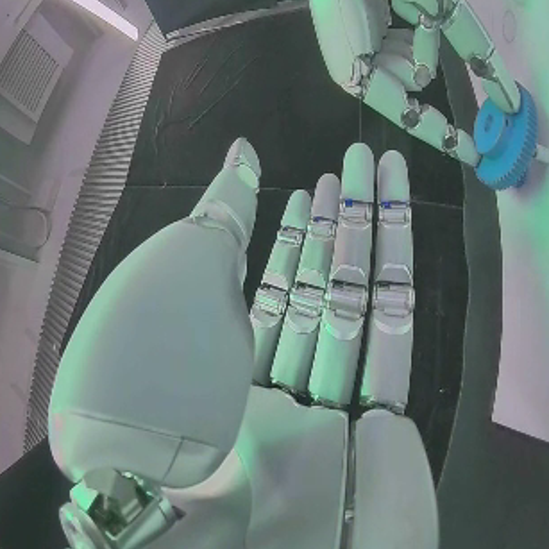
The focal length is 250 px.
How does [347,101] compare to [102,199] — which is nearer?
[347,101]

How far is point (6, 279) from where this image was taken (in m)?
0.900

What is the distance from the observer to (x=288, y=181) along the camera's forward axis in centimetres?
76.0

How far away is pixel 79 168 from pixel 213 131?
3.224 ft

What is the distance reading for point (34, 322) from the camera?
942 millimetres

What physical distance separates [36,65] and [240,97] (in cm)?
171.0

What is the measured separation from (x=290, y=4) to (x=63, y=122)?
1705mm

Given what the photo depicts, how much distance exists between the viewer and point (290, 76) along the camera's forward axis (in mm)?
828

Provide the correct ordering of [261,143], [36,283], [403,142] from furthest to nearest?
1. [36,283]
2. [261,143]
3. [403,142]

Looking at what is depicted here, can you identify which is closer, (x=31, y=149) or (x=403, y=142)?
(x=403, y=142)

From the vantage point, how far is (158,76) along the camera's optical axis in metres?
1.059

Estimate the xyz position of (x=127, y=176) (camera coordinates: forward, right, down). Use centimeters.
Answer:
(97.1, -69.6, -37.8)

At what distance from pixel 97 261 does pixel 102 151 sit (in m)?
0.595

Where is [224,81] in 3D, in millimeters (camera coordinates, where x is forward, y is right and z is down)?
(908, -195, -680)

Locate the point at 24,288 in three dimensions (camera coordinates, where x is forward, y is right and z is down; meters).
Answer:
(0.969, -1.534, 0.118)

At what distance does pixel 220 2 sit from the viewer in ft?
2.913

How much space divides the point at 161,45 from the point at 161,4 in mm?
309

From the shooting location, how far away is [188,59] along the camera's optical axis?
1006 millimetres

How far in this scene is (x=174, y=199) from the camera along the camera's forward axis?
86.7 centimetres

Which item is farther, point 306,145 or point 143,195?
point 143,195

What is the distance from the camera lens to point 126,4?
1523 mm

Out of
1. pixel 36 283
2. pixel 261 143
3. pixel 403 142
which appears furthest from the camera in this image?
pixel 36 283

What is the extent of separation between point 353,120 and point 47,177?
1851 mm
